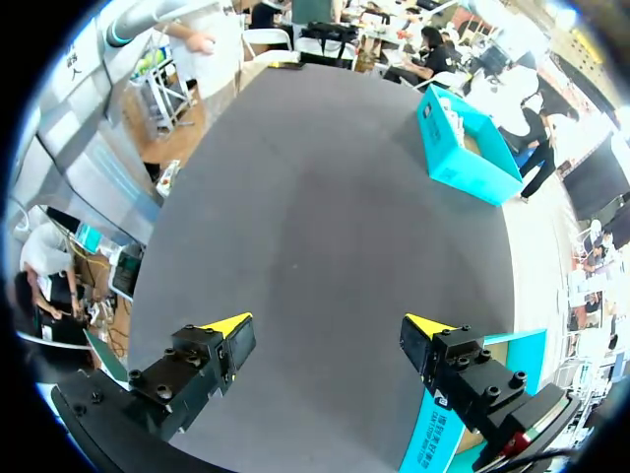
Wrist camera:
In terms of depth, which comes first from the camera: pixel (192, 142) or pixel (242, 114)?
Answer:
The closer one is pixel (242, 114).
For this image, is the camera closer to pixel (422, 135) or not, when compared with pixel (502, 254)?
Answer:
nope
Taking depth into account, what's the distance between pixel (309, 130) and pixel (406, 170), in centimetres? Round it.
Answer:
Straight line: 28 centimeters.
Check whether the distance from the camera to pixel (309, 130) is below 26 centimeters.
Answer:
nope
